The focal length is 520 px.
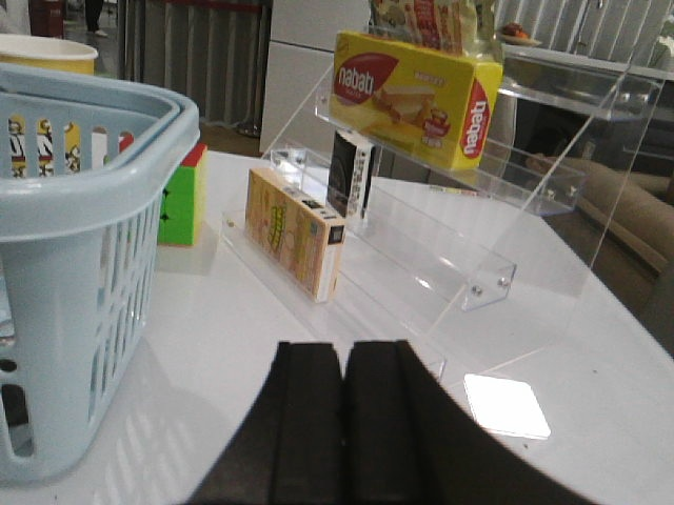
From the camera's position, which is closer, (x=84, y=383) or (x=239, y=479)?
(x=239, y=479)

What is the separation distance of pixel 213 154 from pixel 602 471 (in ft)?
2.367

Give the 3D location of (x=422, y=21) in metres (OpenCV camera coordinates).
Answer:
(0.087, -0.214, 0.511)

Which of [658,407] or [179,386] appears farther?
[658,407]

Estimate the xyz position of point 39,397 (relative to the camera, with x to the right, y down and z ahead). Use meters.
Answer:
(-0.143, 0.076, 0.254)

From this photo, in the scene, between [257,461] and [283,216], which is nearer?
[257,461]

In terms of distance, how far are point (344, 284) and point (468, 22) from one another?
27.8 cm

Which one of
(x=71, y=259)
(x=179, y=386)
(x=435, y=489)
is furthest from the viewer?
(x=179, y=386)

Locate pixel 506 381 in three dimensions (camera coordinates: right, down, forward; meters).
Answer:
(0.146, 0.120, 0.442)

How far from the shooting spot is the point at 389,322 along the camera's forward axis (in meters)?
0.496

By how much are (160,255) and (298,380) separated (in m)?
0.483

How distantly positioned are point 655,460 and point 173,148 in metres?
0.400

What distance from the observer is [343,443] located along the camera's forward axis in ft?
0.286

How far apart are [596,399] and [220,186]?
0.541 meters

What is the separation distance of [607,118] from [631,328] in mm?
282

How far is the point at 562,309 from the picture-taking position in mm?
528

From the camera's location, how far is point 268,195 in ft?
1.793

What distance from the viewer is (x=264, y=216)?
0.557m

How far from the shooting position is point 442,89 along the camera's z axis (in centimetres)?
45.3

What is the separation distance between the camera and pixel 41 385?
25.1 cm

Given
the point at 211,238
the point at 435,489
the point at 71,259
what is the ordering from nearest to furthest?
the point at 435,489, the point at 71,259, the point at 211,238

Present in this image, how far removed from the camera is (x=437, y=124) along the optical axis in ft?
1.519

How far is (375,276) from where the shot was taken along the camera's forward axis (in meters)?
0.578
